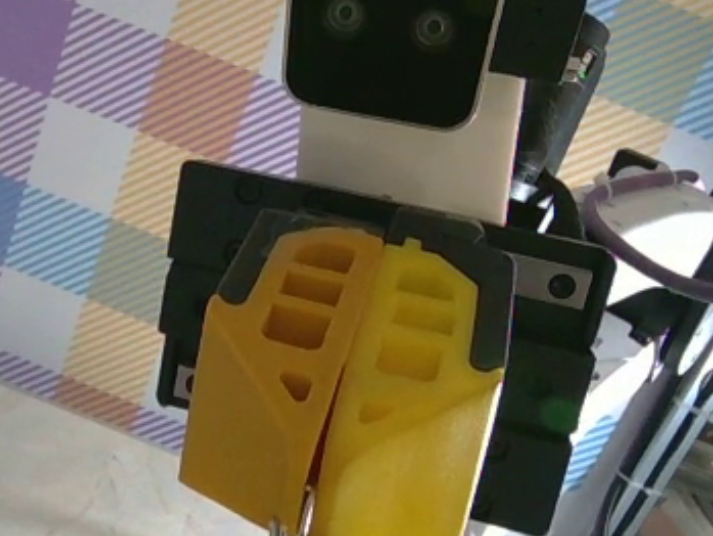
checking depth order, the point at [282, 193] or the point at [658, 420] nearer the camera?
The closer one is the point at [282, 193].
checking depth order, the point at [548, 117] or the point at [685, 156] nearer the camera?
The closer one is the point at [548, 117].
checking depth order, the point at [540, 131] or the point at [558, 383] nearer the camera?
The closer one is the point at [558, 383].
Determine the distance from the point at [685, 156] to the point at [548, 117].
About 0.532 m, straight-line.
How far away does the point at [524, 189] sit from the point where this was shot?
It's roughly 0.261 m from the lens.
